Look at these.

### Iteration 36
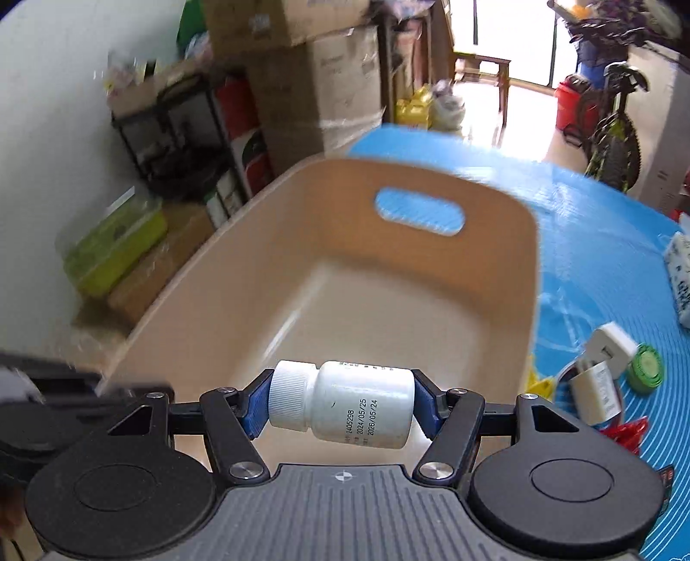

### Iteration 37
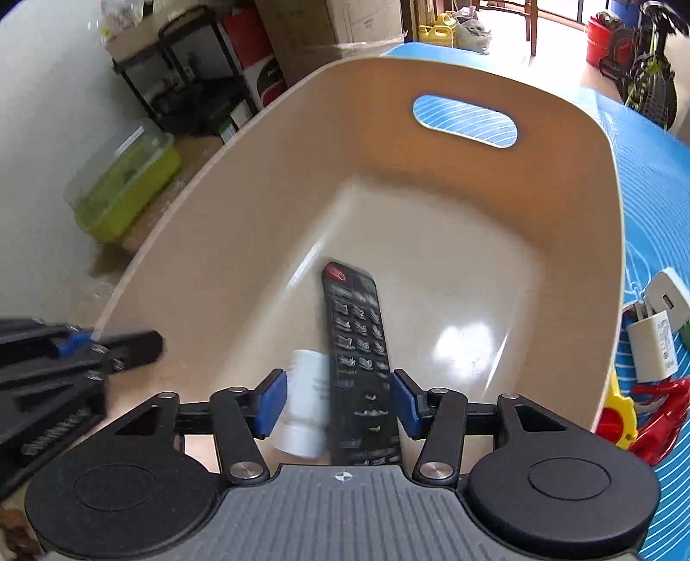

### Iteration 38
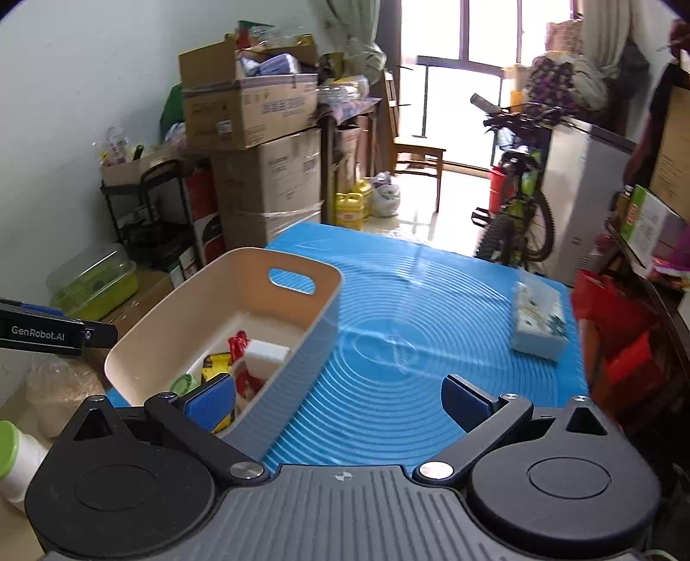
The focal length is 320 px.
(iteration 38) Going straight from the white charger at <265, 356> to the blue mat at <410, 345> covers 22.8 cm.
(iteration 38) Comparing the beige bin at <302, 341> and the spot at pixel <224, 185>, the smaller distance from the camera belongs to the beige bin at <302, 341>.
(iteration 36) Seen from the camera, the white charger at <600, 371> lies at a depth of 19.0 cm.
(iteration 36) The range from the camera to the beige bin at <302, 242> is 29.0 cm.
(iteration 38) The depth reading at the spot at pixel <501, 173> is 186.1 cm.
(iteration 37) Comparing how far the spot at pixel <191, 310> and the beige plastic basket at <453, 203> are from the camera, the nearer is the spot at pixel <191, 310>.
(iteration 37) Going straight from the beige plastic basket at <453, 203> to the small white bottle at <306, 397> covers 19.2 cm.
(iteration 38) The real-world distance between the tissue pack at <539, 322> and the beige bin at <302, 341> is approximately 36.5 cm.
